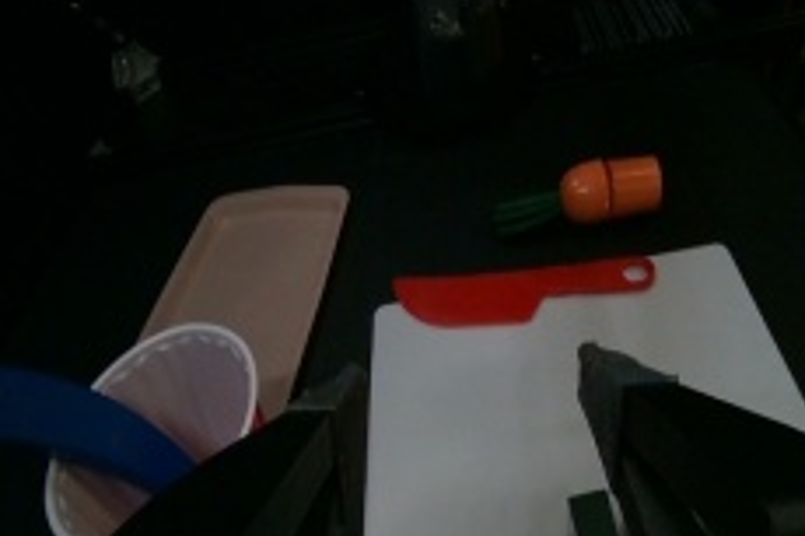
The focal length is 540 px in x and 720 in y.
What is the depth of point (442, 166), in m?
0.49
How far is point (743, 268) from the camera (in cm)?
37.0
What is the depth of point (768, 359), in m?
0.33
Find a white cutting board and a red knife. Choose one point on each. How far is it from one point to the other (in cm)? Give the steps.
White cutting board: at (491, 366), depth ≈ 35.4 cm
Red knife: at (519, 289), depth ≈ 38.5 cm
Offset in the image plane ≈ 4.4 cm
Depth offset = 38.5 - 35.4 = 3.1 cm
Straight-line distance = √(offset in the image plane² + depth offset²) = √(4.4² + 3.1²) = 5.4 cm
